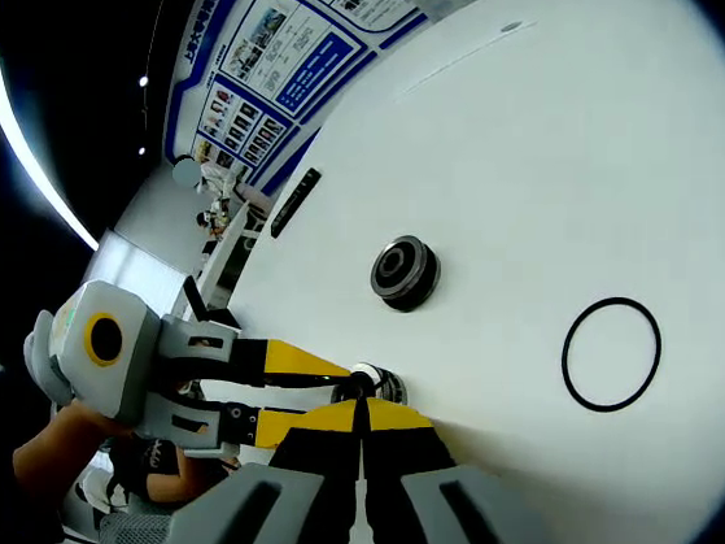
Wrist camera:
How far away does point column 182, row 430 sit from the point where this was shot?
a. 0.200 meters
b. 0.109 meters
b. 0.109 meters
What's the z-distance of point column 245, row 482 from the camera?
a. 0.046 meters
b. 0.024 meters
a. 0.046 meters
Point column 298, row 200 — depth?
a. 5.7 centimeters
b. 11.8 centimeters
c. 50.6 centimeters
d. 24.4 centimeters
c. 50.6 centimeters
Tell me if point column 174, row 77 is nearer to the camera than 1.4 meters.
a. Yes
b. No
b. No
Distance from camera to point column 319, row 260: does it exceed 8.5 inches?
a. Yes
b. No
a. Yes
